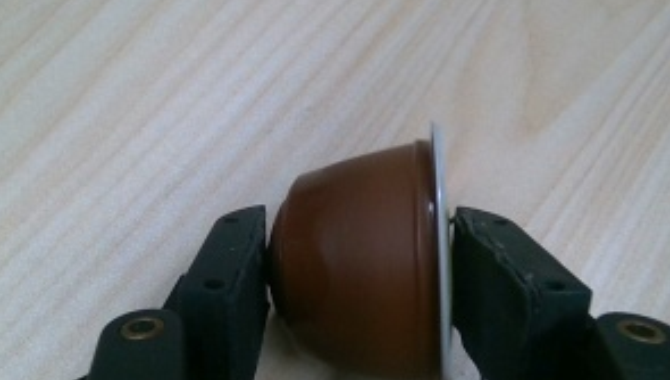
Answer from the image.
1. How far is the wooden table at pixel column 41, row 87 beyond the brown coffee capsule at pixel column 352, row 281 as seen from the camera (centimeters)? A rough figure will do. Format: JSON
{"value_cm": 5}
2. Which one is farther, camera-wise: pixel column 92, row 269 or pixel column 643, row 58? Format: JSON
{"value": "pixel column 643, row 58"}
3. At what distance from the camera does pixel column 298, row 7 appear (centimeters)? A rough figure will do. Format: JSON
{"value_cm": 16}
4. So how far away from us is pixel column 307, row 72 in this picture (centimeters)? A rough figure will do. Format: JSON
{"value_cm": 15}
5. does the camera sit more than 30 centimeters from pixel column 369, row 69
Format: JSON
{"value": false}
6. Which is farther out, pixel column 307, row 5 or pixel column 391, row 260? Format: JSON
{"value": "pixel column 307, row 5"}
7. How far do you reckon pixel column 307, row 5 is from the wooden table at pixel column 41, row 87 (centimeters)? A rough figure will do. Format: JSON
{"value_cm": 8}
